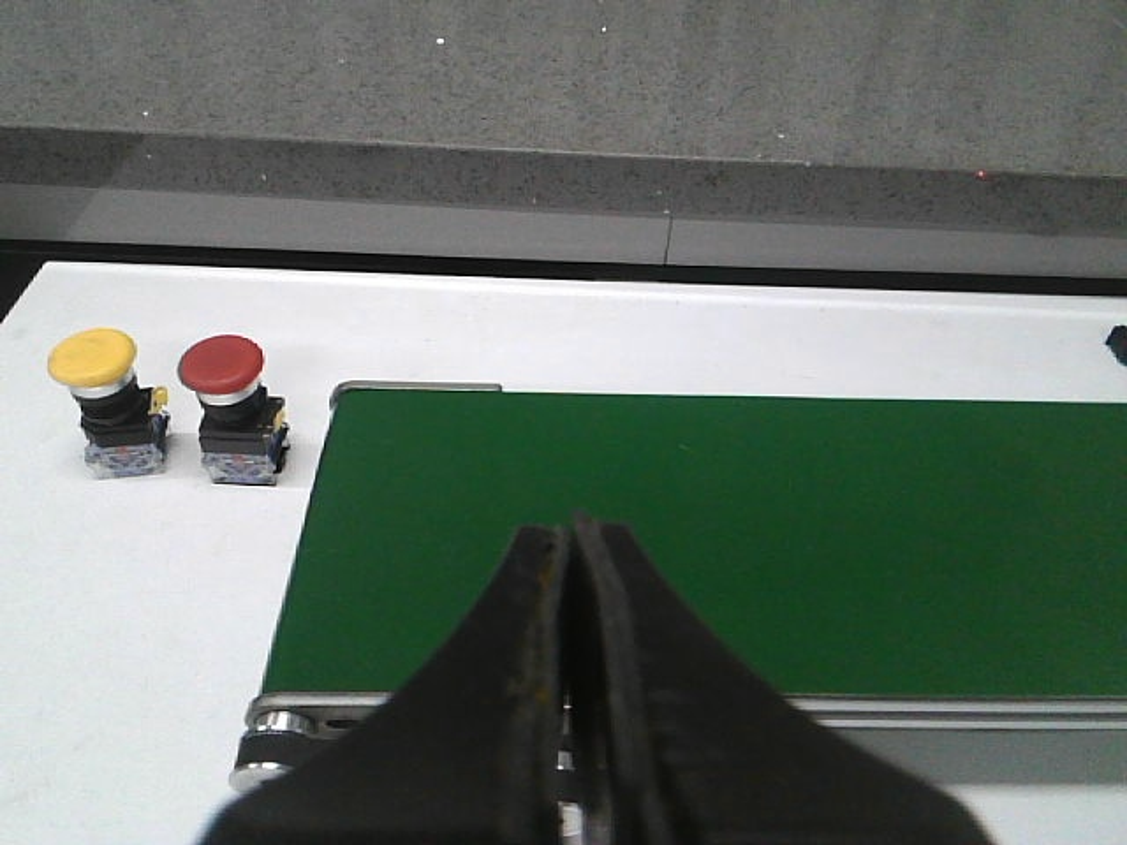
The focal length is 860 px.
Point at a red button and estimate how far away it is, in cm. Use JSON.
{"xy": [220, 365], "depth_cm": 40.7}
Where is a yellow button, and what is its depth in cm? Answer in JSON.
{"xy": [92, 360], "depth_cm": 40.5}
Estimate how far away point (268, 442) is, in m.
0.431
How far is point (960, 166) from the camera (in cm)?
52.4
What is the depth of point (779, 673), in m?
0.308
